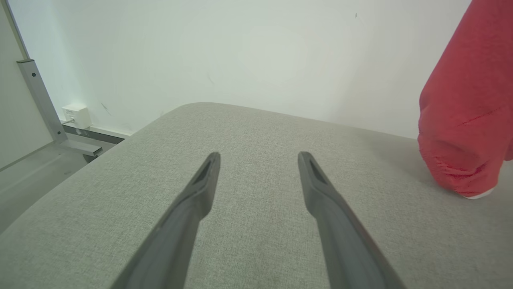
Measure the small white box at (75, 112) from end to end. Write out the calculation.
True span ≈ 10.3 cm
Endpoints: (73, 104), (81, 128)
Span in the image = √((81 − 73)² + (128 − 104)²) = 25 px
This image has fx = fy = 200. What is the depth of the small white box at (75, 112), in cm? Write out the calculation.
Distance = focal length × true span / span in the image = 200 × 10.3 / 25 = 82.4 cm
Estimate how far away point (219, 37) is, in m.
0.57
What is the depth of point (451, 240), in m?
0.21
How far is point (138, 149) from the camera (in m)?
0.31
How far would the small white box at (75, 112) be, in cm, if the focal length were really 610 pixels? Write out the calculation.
Distance = focal length × true span / span in the image = 610 × 10.3 / 25 = 251.3 cm
